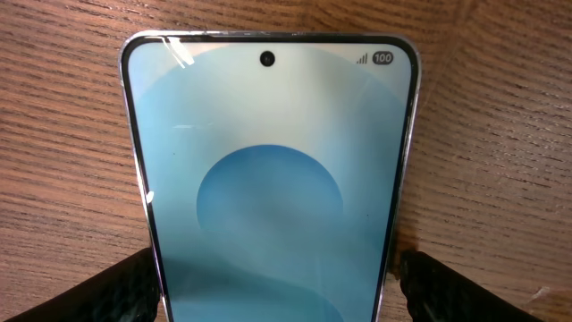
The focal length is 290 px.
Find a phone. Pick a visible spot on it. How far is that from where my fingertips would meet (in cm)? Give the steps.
Where the fingertips would meet: pixel (283, 264), depth ≈ 9.5 cm
Phone: pixel (271, 113), depth ≈ 7.0 cm
Ahead = object depth - fingertip depth = 7.0 - 9.5 = -2.5 cm
Right of the fingertips ≈ -0.3 cm
Down from the fingertips ≈ -4.6 cm
Total distance = sqrt(ahead^2 + right^2 + down^2) = sqrt((-2.5)^2 + (-0.3)^2 + (-4.6)^2) = 5.2 cm
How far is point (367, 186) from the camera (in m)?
0.079
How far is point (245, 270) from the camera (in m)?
0.087
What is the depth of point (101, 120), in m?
0.080
